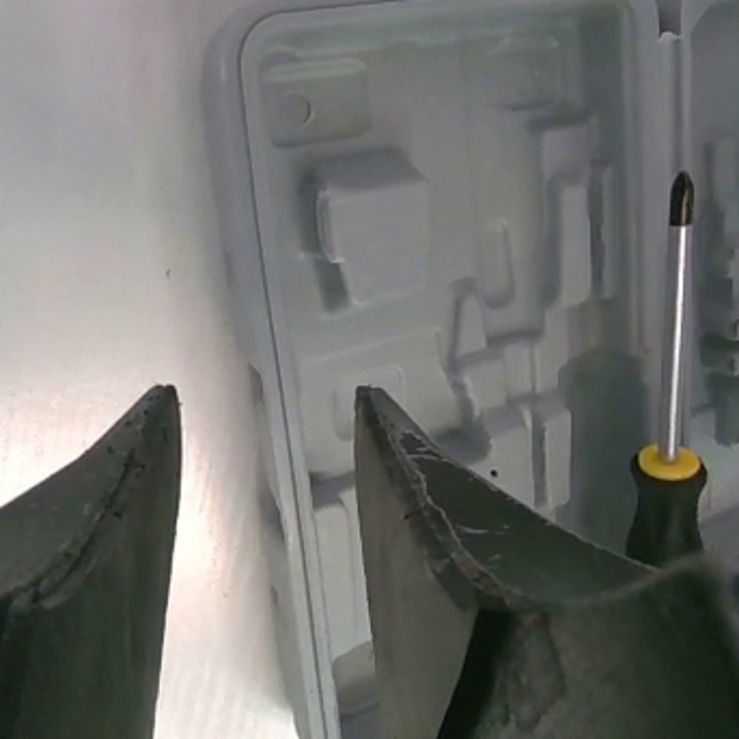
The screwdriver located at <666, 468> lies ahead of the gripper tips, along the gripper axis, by 2.5 centimeters.
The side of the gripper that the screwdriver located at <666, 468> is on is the right.
